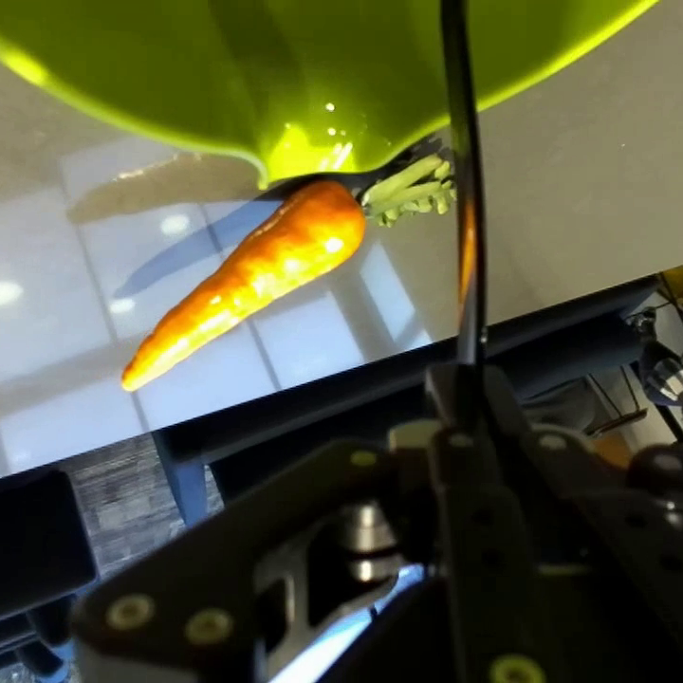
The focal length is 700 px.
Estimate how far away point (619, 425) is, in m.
4.665
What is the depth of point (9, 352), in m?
0.362
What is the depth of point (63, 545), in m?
2.661
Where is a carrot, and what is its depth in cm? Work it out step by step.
Position in the image: (308, 238)
Edges: (125, 388), (353, 198)
Apparent size = √((353 − 125)² + (388 − 198)²) = 297 px
Actual size ≈ 13.9 cm
Depth = focal length × actual size ÷ apparent size = 700 × 13.9 ÷ 297 = 32.8 cm
